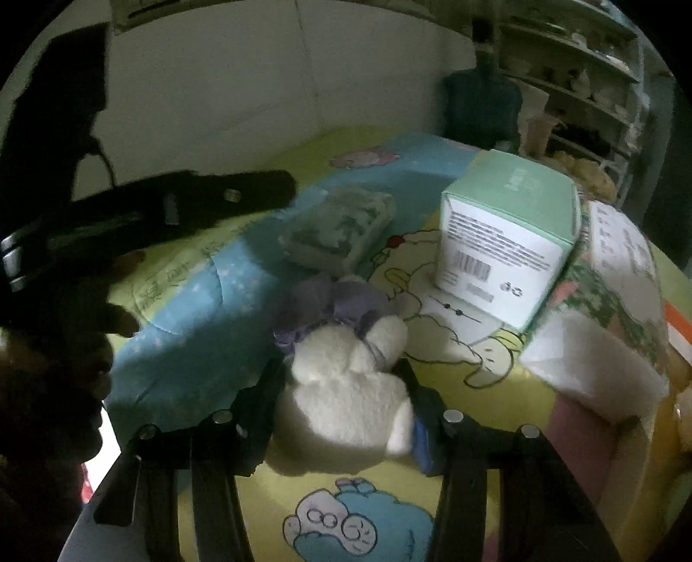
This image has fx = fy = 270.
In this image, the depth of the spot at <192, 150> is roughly 0.244m.
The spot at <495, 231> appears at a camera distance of 0.097m.
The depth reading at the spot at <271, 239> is 0.203m.
